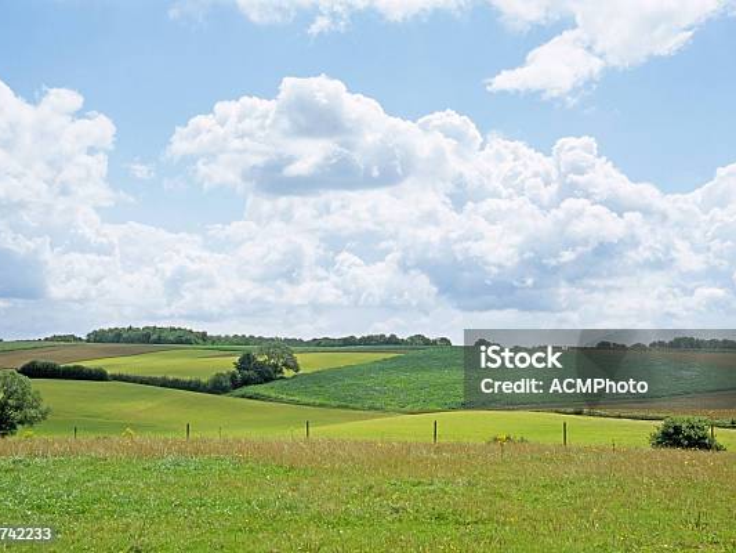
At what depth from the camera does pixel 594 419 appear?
65842mm

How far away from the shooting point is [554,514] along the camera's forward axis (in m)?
20.5

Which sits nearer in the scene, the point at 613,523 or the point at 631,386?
the point at 613,523

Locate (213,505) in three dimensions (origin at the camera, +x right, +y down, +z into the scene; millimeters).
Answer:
(-3999, 5916, 21882)

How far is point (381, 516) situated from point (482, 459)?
1239cm

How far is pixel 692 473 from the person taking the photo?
2828cm

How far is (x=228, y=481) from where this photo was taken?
25811mm

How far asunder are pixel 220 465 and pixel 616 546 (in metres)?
16.2

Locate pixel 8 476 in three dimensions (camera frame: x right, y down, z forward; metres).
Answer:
(-11.43, 6.36, 27.09)

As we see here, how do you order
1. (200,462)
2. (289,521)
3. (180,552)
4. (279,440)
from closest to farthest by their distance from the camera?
(180,552)
(289,521)
(200,462)
(279,440)

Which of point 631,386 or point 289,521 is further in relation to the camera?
point 631,386

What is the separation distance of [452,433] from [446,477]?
3327 centimetres

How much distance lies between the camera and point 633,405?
68065 millimetres

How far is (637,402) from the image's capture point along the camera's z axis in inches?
2684

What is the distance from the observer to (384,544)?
56.3 ft

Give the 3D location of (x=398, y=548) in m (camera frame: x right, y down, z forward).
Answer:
(0.61, 5.41, 16.76)

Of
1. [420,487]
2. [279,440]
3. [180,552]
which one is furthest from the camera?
[279,440]

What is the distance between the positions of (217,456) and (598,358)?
4090 centimetres

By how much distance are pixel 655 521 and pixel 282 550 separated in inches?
359

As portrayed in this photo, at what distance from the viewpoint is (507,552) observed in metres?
16.3

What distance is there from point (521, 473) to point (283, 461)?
8445mm

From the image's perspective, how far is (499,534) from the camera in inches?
716
